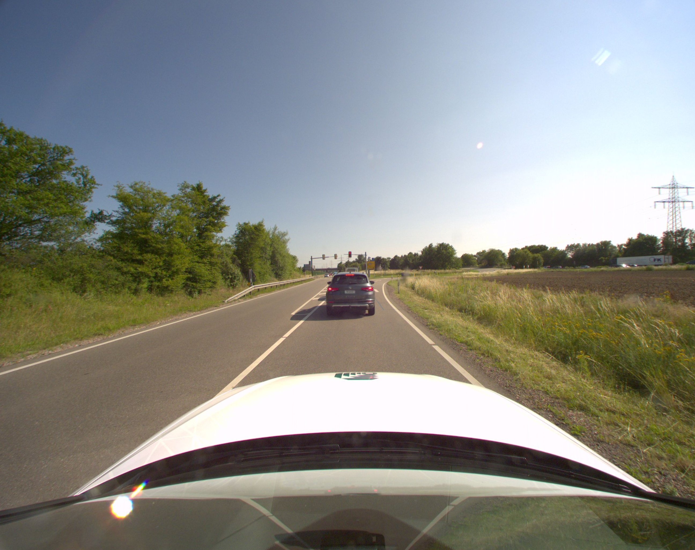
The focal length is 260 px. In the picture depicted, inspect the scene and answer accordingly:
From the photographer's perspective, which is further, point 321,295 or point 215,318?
point 321,295

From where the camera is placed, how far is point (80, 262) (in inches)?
388

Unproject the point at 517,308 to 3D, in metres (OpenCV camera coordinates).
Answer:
(5.22, 1.08, 8.24)

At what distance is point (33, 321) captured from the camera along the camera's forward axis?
7.07 meters

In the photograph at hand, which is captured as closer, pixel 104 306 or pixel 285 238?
pixel 104 306

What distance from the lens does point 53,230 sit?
39.2ft

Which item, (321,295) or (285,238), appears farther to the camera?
(285,238)

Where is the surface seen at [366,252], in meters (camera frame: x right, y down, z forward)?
(3.24, -4.78, 60.27)

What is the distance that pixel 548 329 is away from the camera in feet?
19.5

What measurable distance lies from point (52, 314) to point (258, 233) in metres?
18.9

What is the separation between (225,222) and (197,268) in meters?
5.16

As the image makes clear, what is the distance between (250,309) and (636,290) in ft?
57.2

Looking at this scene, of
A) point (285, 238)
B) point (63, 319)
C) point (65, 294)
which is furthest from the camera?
point (285, 238)

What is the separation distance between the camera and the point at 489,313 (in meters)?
8.67

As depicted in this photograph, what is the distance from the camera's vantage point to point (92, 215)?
12996mm

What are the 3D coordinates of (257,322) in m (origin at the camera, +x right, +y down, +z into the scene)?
(-3.14, 1.59, 8.61)

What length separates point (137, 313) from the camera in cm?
970

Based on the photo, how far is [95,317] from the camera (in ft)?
27.4

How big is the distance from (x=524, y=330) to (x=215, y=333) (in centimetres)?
766

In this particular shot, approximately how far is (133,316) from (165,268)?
5910 mm

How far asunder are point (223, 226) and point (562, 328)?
2012 centimetres

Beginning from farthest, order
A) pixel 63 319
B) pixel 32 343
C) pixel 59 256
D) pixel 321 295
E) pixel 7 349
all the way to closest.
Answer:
pixel 321 295 > pixel 59 256 > pixel 63 319 > pixel 32 343 > pixel 7 349

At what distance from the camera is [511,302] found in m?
9.54
